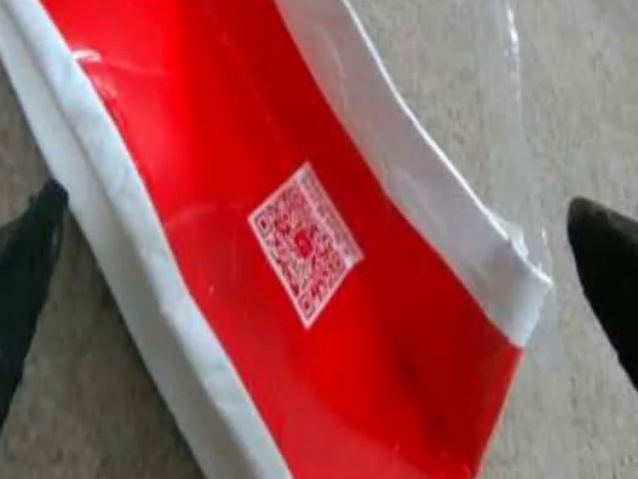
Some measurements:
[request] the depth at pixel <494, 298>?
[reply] 15.1 cm
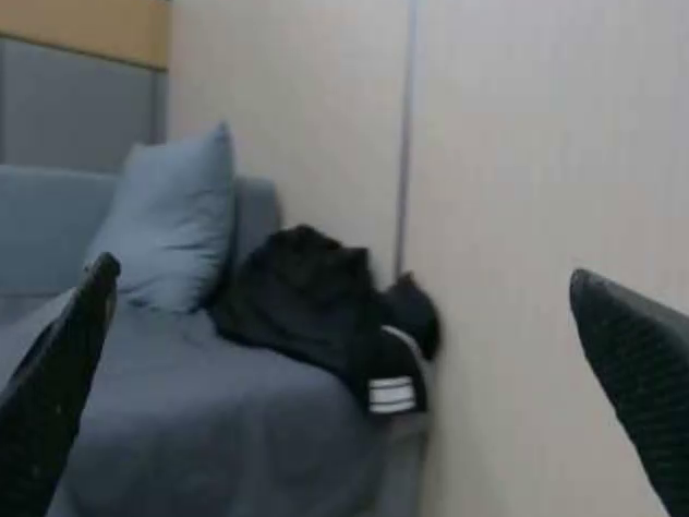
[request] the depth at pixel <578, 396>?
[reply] 87.3 cm
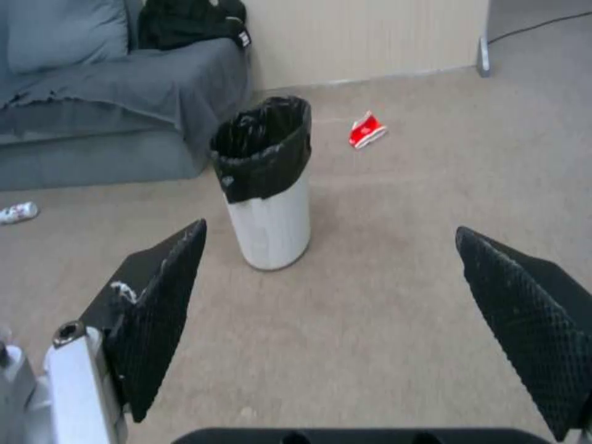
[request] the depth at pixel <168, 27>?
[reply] 145.5 cm
